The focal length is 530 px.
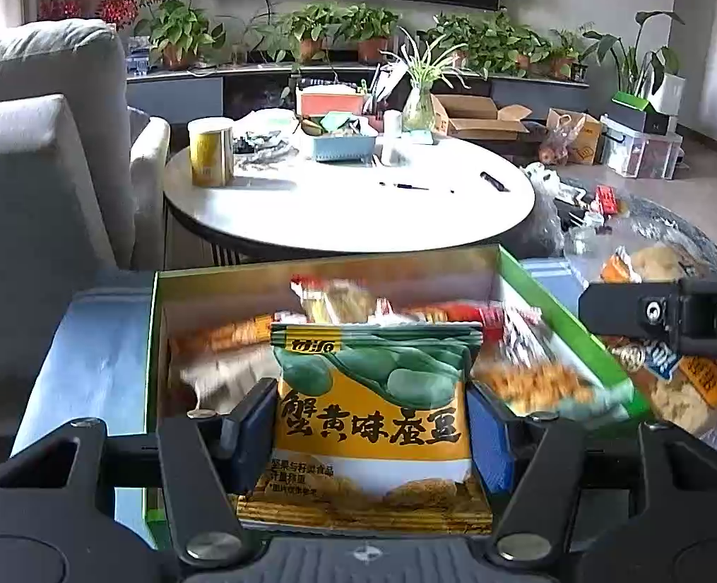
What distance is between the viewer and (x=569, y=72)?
2569 millimetres

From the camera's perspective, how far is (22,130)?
1.254ft

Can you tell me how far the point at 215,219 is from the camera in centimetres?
82.6

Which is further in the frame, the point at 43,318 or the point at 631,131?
the point at 631,131

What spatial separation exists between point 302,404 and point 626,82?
3237 millimetres

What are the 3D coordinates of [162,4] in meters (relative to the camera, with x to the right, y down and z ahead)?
(-0.871, -1.249, 1.969)

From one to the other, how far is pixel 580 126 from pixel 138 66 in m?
2.167

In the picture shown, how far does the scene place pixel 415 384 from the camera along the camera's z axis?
0.138 m

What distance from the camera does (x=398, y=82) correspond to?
50.47 inches

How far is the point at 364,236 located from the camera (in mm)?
800

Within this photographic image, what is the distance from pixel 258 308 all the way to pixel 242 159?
73.1cm

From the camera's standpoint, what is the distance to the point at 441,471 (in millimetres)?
126

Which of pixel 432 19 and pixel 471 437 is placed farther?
pixel 432 19

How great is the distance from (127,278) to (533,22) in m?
2.844

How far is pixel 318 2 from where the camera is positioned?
88.46 inches

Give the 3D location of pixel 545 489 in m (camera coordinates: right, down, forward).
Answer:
(0.029, 0.031, 0.075)

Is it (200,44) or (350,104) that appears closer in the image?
(350,104)
